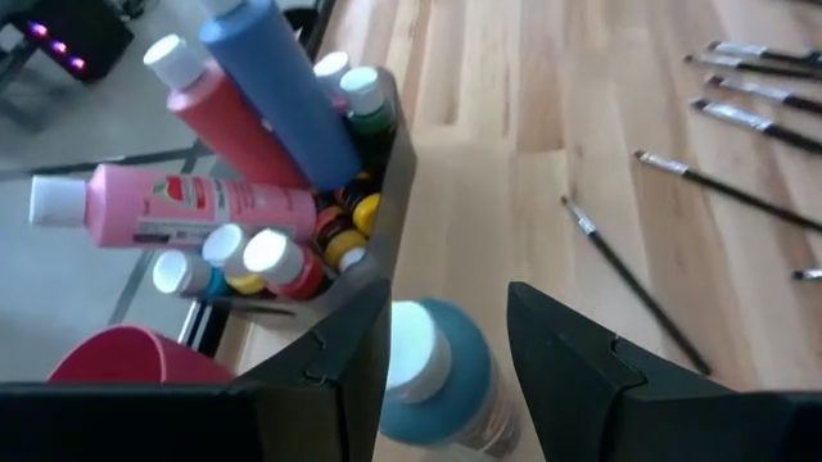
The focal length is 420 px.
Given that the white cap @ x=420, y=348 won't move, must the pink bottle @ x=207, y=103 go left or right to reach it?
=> right
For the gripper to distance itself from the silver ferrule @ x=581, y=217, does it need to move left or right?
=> left
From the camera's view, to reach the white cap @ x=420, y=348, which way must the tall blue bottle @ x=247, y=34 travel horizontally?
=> right
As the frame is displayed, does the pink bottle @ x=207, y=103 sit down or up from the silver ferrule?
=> up
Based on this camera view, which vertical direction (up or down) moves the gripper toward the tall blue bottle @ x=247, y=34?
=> up
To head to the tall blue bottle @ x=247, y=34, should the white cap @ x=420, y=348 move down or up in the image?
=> up
